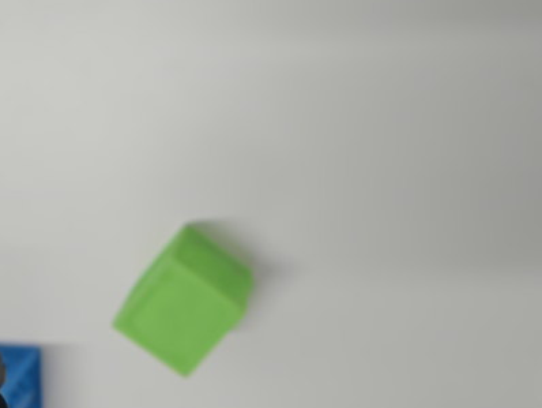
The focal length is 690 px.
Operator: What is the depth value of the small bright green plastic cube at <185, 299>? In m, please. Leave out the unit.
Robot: 0.39
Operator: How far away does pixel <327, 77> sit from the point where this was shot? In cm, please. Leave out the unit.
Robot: 40
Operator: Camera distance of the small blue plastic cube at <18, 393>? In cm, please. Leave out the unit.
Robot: 43
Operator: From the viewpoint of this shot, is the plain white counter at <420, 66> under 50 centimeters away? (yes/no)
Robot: Yes
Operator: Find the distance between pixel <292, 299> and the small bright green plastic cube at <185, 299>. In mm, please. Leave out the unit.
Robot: 82
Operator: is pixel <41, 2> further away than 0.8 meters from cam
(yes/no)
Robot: No
